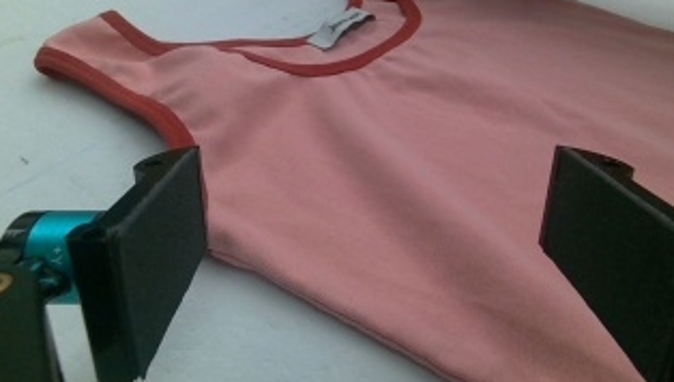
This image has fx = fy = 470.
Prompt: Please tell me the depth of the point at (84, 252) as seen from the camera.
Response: 65 millimeters.

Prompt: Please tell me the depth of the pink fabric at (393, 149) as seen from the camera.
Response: 198 millimeters.

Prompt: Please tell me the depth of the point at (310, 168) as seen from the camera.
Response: 185 millimeters.

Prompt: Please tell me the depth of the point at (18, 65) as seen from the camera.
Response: 228 millimeters.

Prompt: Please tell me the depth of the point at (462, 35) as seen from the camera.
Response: 290 millimeters.

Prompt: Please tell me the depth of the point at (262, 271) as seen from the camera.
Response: 147 millimeters.

